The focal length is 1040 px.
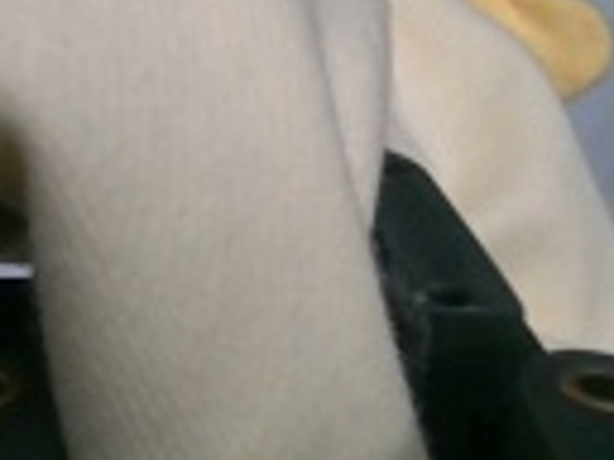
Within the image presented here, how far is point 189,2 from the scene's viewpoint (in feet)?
0.22

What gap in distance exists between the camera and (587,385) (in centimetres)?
8.1

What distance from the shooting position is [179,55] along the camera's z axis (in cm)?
6.4

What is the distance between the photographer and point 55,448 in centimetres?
6.9

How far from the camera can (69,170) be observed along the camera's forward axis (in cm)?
6.0

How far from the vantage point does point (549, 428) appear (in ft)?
0.24

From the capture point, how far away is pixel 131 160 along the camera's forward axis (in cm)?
6.1
